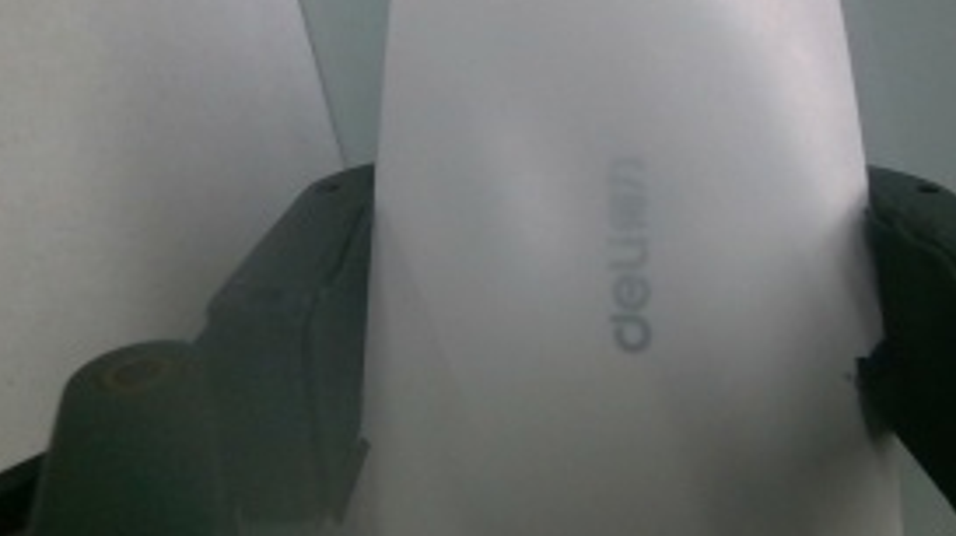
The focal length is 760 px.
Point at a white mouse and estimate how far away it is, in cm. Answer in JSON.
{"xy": [621, 310], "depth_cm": 7.4}
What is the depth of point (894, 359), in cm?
7.8
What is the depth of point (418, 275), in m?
0.08
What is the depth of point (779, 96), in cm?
8.3
